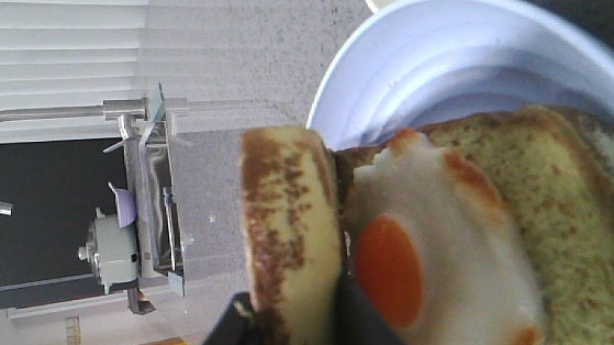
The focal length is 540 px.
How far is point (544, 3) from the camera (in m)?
0.16
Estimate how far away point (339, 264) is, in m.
0.10
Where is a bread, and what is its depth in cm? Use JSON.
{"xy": [289, 199], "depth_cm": 9.9}
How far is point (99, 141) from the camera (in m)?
2.06
